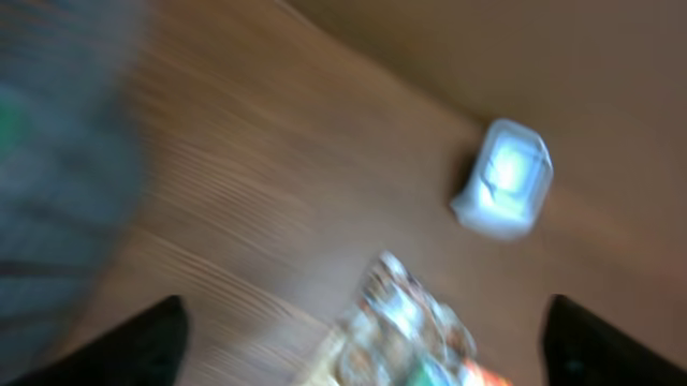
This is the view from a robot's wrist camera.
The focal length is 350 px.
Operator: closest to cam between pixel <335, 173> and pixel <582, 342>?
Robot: pixel <582, 342>
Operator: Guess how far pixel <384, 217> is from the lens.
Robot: 19.1 inches
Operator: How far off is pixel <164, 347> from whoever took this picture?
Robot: 3.6 inches
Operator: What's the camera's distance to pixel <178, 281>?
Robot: 15.7 inches
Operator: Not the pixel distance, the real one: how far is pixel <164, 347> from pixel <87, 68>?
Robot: 19.0 inches
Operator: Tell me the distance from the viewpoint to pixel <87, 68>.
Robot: 17.0 inches
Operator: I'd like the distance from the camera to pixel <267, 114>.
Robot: 19.0 inches
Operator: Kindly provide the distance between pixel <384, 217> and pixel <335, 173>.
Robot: 3.6 inches
